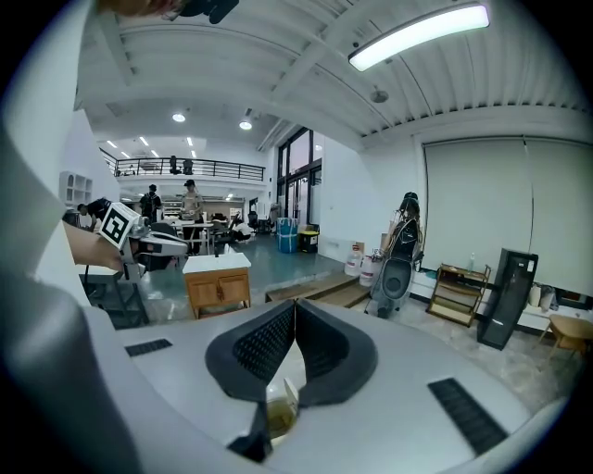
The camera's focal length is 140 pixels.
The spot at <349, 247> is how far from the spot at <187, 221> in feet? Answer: 10.7 feet
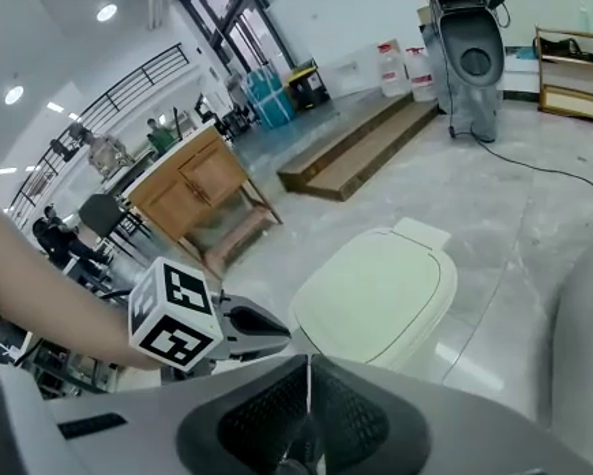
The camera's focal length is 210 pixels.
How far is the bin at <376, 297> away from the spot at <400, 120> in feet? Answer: 6.1 feet
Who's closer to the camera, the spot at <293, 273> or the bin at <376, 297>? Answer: The bin at <376, 297>
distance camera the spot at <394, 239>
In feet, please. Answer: 1.2 feet
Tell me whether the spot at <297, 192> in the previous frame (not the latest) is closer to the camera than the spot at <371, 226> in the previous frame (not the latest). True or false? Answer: False
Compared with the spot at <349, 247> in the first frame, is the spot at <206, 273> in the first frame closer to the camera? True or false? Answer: True
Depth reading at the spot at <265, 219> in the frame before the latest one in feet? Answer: 23.6 feet
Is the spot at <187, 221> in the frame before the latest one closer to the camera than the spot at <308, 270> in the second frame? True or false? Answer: False
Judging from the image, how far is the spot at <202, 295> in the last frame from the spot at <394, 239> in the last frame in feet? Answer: 1.1 feet
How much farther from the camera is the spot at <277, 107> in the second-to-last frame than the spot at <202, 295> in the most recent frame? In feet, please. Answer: 4.2 feet
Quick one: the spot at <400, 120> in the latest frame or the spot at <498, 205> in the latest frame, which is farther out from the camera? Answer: The spot at <400, 120> in the latest frame
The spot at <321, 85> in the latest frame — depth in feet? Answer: 9.4 feet
